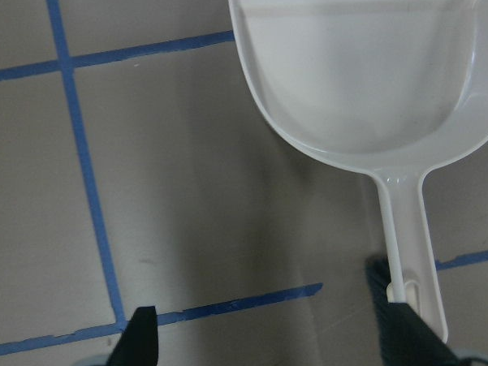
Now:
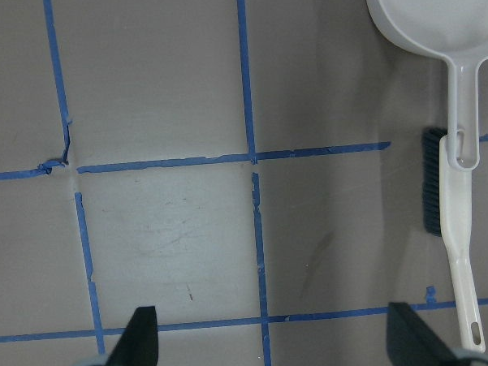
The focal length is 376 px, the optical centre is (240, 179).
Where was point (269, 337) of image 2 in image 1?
out of view
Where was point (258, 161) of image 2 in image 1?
hidden
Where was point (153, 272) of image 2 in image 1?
out of view
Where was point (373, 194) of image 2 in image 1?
[309, 361]
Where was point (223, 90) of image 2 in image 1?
[69, 238]
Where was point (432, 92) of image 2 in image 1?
[368, 208]
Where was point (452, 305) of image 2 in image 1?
out of view
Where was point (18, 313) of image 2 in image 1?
out of view
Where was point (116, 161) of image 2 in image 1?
out of view
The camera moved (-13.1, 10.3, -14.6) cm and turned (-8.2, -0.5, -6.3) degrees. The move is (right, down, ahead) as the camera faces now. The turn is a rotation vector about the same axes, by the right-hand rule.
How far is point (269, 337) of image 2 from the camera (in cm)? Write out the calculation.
Match in image 1: out of view, so can't triangulate
Depth ≈ 55.1 cm
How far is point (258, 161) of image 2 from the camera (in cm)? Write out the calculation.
Match in image 1: hidden, so can't triangulate
Depth ≈ 50.5 cm
